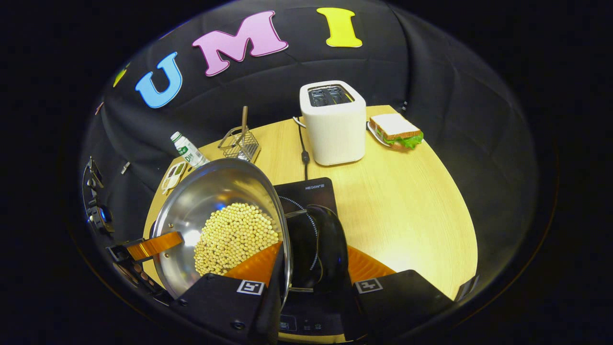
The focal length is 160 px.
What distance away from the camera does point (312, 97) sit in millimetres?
306

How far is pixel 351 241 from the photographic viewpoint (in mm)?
243

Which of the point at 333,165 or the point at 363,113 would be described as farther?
the point at 333,165

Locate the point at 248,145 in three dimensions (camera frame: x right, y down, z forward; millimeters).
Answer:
(-175, -104, 428)

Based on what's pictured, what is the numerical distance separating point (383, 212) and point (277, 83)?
26.12 inches

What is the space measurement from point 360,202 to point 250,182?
0.694ft

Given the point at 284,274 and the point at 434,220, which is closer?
the point at 284,274

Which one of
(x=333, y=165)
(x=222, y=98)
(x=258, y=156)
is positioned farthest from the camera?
(x=222, y=98)

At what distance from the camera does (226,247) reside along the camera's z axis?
178 mm

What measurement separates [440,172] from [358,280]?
0.362 m

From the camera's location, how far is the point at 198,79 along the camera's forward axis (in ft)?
1.366

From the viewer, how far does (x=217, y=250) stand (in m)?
0.177

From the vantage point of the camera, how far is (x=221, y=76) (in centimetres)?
45.2

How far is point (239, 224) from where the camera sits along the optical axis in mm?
197

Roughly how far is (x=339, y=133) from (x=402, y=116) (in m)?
0.252

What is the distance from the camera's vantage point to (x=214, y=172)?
0.653 feet

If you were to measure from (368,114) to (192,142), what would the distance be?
35.40 inches

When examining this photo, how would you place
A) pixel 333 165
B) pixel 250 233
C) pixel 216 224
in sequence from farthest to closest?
pixel 333 165 > pixel 216 224 > pixel 250 233

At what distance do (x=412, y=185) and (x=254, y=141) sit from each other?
0.455 meters

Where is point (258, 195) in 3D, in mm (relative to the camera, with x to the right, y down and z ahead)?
(-63, 27, 191)

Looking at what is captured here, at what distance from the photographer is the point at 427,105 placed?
54.5 cm

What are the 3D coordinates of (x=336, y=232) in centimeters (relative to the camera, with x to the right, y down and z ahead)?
(2.2, 4.7, 10.7)

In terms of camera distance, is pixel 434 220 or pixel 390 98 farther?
pixel 390 98
